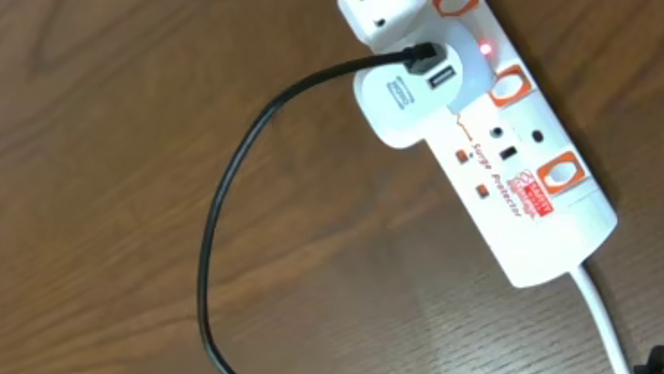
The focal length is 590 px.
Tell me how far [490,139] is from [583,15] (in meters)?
0.084

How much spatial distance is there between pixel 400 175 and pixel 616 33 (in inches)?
5.58

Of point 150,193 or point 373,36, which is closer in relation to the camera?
point 373,36

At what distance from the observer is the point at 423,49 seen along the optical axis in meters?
0.287

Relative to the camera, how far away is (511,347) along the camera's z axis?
0.353m

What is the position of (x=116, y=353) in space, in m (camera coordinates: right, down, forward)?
(-0.176, 0.136, 0.468)

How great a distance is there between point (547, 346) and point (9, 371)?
46.1 centimetres

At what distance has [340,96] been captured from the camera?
1.219ft

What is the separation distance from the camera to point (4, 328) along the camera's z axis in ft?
1.680

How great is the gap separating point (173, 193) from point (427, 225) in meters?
0.188

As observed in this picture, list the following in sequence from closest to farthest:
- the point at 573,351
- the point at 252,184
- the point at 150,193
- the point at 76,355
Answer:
the point at 573,351 < the point at 252,184 < the point at 150,193 < the point at 76,355

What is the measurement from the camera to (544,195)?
1.024ft

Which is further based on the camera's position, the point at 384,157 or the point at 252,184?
the point at 252,184

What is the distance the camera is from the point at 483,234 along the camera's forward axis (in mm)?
326

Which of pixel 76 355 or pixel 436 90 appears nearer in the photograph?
pixel 436 90

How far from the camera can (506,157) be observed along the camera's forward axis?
1.032ft

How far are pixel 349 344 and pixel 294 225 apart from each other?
0.089 m

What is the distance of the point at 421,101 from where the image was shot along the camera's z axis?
296mm

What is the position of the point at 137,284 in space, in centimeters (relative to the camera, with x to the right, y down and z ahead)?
(-15.2, 7.7, 45.1)

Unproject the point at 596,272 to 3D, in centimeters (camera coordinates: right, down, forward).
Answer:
(15.0, 4.9, 33.1)

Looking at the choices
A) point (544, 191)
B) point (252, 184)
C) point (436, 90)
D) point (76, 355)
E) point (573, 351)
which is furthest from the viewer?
point (76, 355)

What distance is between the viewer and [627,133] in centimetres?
31.9

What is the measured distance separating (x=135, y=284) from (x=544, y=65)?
331 mm
